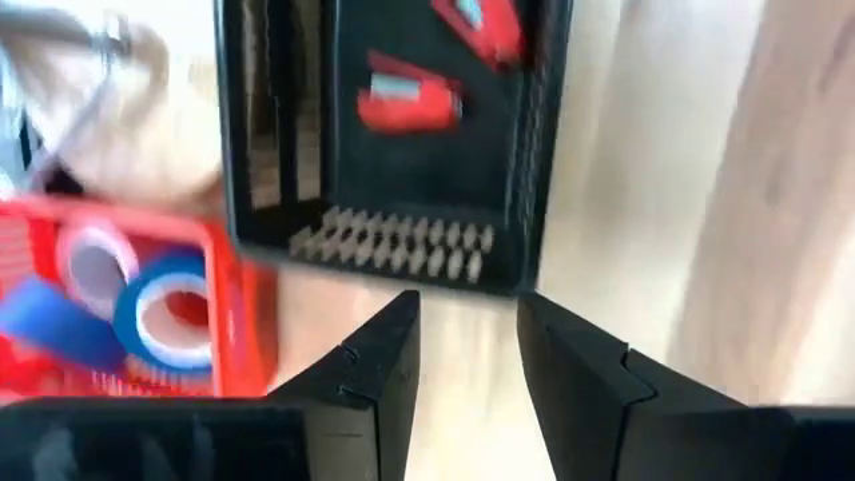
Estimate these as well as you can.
(1) Compute the distance between the fingertips and the red basket at pixel (235, 349). In metres, please.
Solution: The red basket at pixel (235, 349) is 0.12 metres away.
(2) Sideways adjustment for the black basket at pixel (400, 147)? In metres, please.
Solution: Probably 0.02 metres left.
(3) How far away from the viewer does the black basket at pixel (400, 147) sit? In metres, please.
Solution: Approximately 0.18 metres.
